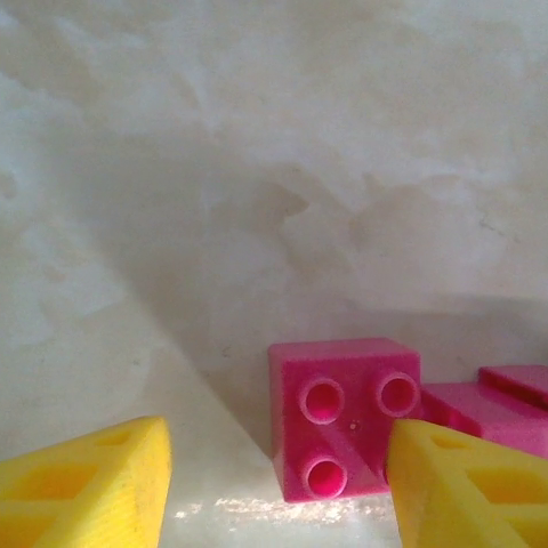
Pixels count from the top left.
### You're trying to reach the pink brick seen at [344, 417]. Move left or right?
right

